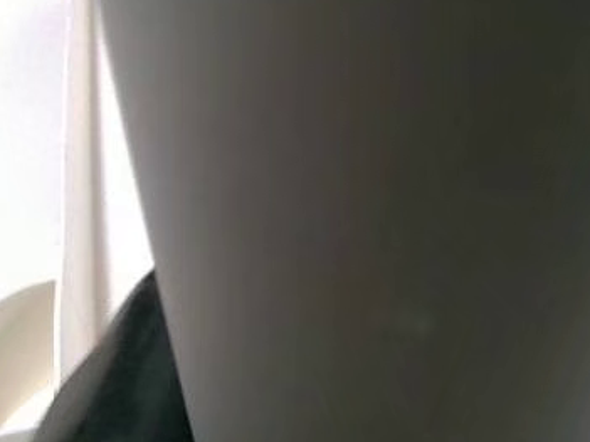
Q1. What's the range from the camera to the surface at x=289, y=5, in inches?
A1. around 1.6 in

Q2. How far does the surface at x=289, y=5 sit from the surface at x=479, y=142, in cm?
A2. around 1.5 cm

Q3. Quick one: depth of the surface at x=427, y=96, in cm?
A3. around 4.2 cm

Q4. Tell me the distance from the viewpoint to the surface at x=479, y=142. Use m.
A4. around 0.043 m

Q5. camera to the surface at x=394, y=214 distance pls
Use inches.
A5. around 1.9 in

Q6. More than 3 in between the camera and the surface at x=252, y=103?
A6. no

